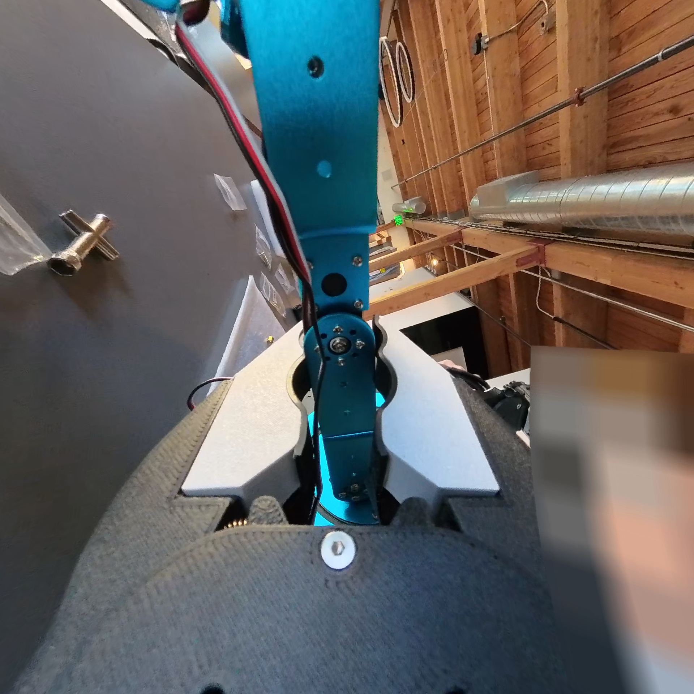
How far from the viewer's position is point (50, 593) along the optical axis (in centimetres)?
9.7

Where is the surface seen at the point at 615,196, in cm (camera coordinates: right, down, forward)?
(165.7, -93.1, 180.0)

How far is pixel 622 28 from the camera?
2103 millimetres

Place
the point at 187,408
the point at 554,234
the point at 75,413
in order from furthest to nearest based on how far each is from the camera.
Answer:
the point at 554,234 → the point at 187,408 → the point at 75,413

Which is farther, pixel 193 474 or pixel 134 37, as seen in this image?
pixel 134 37

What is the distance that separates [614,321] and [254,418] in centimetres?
409.8

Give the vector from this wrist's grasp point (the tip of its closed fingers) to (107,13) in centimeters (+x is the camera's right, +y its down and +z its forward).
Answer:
(-18.7, -24.6, 7.5)

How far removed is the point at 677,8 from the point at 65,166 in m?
3.352

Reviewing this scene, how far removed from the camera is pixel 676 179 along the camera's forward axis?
4.873 feet

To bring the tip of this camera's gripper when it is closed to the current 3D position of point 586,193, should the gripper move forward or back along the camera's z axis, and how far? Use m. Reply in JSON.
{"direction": "forward", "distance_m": 1.869}

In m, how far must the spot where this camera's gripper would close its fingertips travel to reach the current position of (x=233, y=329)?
0.146

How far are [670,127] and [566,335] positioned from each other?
73.40 inches

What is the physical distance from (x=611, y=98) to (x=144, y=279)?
3679mm

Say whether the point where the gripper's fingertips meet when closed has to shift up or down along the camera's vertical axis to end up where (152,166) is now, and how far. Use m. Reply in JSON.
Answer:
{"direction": "up", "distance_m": 0.125}

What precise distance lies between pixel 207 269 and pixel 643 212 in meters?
2.384

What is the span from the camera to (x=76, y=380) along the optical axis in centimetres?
12.5

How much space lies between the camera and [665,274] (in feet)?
5.851

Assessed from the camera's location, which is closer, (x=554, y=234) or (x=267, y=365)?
(x=267, y=365)

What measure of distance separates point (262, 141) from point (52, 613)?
16.0cm

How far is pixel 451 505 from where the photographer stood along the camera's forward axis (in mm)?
61

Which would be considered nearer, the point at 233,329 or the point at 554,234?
the point at 233,329

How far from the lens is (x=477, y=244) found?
4394 millimetres

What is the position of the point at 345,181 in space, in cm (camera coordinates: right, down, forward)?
(-0.1, -4.4, 7.7)

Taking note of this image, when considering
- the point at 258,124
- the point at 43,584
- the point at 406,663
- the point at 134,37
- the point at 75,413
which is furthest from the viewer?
the point at 258,124

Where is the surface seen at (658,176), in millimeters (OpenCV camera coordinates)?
(1699, -929, 1590)

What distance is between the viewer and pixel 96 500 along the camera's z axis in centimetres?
11.8

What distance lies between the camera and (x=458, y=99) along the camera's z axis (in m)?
4.297
